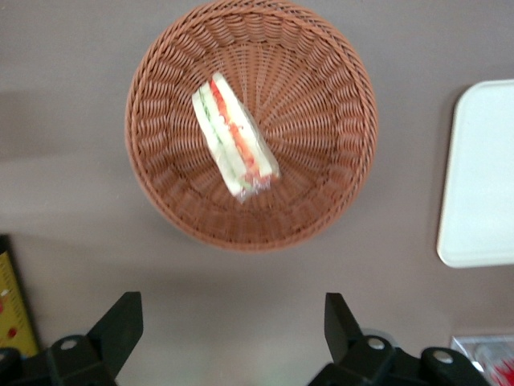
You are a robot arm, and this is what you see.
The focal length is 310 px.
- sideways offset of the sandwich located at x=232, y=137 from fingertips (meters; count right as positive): -0.014
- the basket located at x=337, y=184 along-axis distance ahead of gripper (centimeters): 24.3
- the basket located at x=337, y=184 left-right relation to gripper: right
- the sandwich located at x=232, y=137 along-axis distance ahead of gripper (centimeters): 17.3
